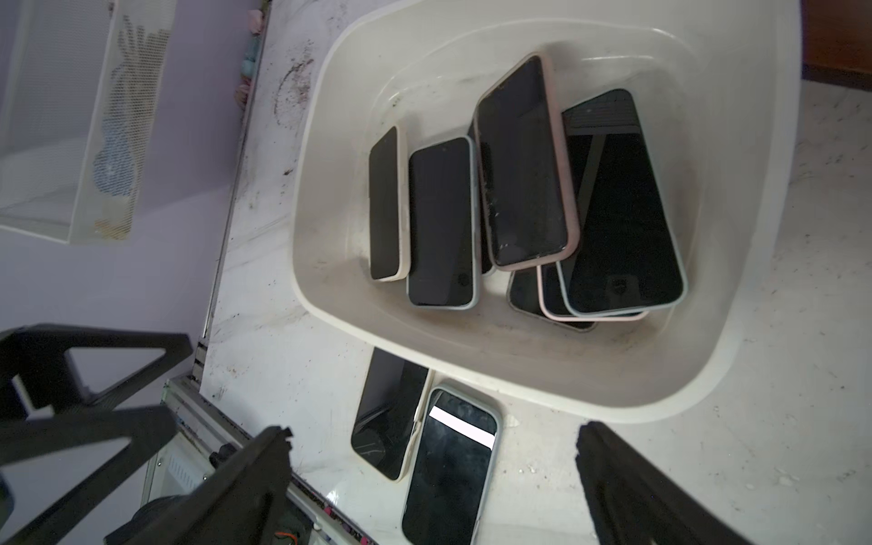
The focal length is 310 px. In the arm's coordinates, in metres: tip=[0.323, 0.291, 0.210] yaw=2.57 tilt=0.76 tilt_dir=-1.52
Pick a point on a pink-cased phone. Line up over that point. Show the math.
Pink-cased phone: pixel (561, 156)
Where the gripper would land: (526, 371)
Error right in the image ≈ 0.028 m
Error up in the image ≈ 0.142 m
Image right, in the arm's axes = (cos(yaw), sin(yaw)) = (cos(2.57), sin(2.57)) = (-0.841, 0.541)
Image up, in the arm's axes = (-sin(yaw), cos(yaw)) = (-0.541, -0.841)
Move = error right × image right + error up × image up = 0.028 × (-0.841, 0.541) + 0.142 × (-0.541, -0.841) = (-0.100, -0.104) m
New position = tip + move = (0.323, 0.291) + (-0.100, -0.104) = (0.223, 0.187) m
Distance to move = √((-0.100)² + (-0.104)²) = 0.144 m
Already lined up (within 0.02 m)? 0.144 ≥ 0.02, so no
